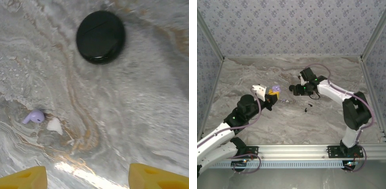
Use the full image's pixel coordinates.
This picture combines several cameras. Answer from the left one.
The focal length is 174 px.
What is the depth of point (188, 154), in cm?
15.4
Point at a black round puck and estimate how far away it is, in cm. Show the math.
Pixel: (100, 37)
Opposite edges: (101, 10), (101, 64)
Size in the image = 64 − 10 = 54 px
Physical size ≈ 4.8 cm
Distance = focal length × physical size ÷ size in the image = 174 × 4.8 ÷ 54 = 15.5 cm
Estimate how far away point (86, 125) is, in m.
0.189
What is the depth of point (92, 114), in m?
0.186
